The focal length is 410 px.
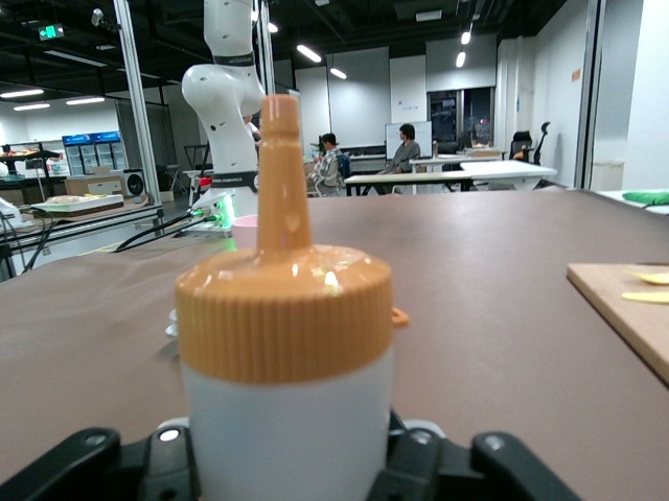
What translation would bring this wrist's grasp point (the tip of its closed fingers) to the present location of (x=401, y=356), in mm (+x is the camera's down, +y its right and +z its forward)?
(37, 71, 210)

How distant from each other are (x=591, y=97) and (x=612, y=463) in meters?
1.46

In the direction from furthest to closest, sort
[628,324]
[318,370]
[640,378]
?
1. [628,324]
2. [640,378]
3. [318,370]

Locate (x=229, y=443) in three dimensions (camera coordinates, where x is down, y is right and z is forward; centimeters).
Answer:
(4.1, -2.3, 8.5)

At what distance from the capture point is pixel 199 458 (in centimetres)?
10.0

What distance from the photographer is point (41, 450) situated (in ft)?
0.90

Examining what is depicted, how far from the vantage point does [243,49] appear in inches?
37.83

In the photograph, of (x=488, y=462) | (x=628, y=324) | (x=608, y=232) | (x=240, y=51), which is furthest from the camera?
(x=240, y=51)

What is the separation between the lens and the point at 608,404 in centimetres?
28.8

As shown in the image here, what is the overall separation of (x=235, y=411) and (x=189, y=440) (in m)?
0.04

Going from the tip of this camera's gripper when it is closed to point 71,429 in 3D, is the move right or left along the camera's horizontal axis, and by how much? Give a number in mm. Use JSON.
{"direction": "left", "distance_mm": 184}

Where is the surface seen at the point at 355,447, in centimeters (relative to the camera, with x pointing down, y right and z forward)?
(4.2, 0.4, 8.7)

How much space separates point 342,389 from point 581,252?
0.72m

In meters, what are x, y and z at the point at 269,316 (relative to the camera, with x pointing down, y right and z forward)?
(0.012, -0.013, 0.078)

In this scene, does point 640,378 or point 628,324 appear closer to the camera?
point 640,378

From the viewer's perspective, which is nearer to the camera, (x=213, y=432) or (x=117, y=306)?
(x=213, y=432)

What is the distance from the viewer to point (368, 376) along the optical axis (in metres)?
0.09

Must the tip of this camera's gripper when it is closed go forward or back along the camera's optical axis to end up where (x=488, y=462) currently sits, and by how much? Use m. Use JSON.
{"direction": "back", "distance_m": 0.063}

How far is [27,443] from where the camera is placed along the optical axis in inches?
11.13

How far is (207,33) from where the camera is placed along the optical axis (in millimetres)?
933

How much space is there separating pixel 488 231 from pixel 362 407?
85.3 centimetres

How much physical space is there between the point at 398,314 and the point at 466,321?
73 mm

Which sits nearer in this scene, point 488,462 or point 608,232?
point 488,462

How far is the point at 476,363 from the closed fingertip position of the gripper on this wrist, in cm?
23.3

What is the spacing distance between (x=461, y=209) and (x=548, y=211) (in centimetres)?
22.7

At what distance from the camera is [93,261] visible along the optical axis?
78.3 cm

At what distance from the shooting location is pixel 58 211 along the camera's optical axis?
157.3 cm
